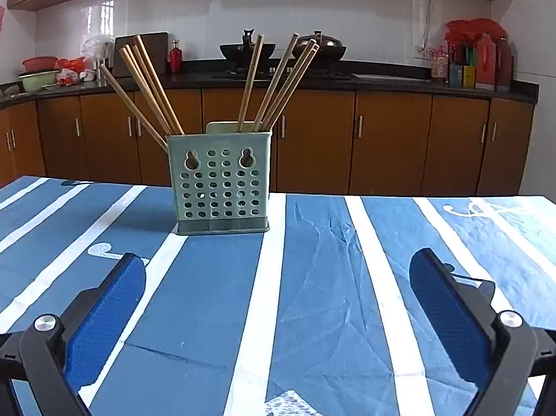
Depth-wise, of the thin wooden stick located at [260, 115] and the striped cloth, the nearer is the striped cloth.
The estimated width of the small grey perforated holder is 12.7 cm.
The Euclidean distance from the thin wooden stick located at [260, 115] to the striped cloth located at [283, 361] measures 27.3 cm.
